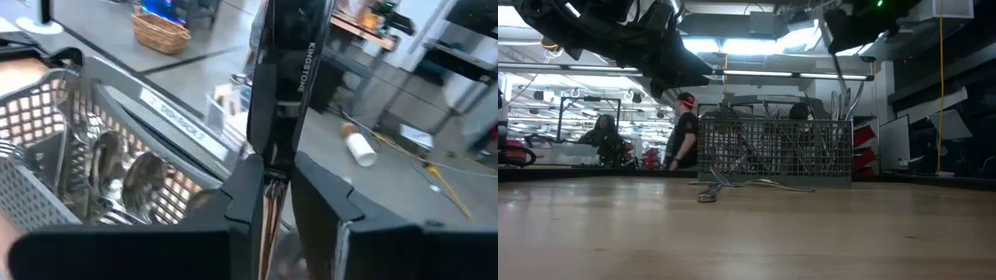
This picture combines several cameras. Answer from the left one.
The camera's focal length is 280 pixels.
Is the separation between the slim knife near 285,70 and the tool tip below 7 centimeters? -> yep
